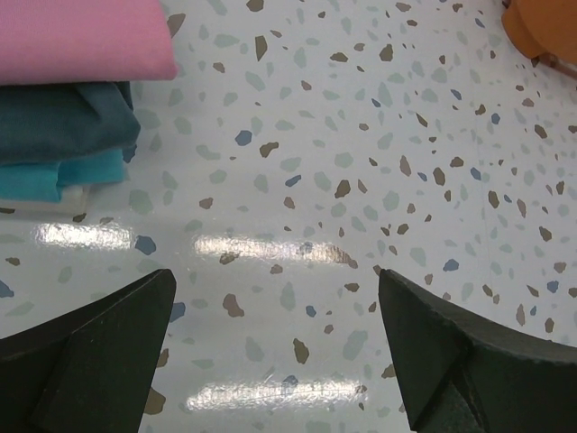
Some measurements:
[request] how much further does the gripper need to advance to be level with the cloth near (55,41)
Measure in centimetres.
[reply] 8.2
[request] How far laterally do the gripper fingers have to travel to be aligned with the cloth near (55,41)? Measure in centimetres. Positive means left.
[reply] 9.8
